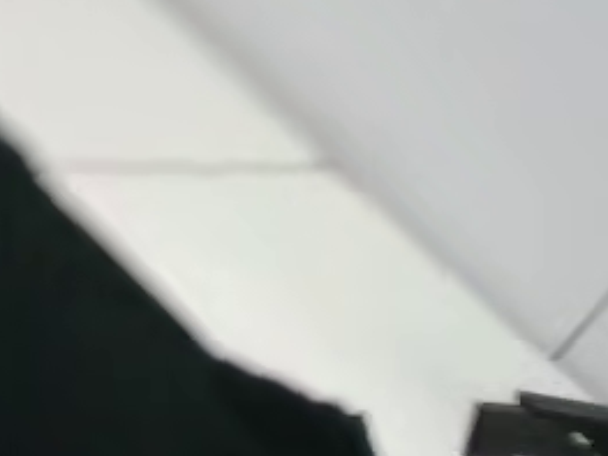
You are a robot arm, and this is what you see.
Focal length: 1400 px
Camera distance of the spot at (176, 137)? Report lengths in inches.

33.8 inches

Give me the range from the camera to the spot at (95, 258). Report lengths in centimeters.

63.2 centimeters

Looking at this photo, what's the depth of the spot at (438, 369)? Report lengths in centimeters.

78.9 centimeters

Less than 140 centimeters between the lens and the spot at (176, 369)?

Yes

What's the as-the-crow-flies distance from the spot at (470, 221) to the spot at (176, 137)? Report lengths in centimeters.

20.7 centimeters

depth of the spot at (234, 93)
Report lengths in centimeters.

98.6 centimeters

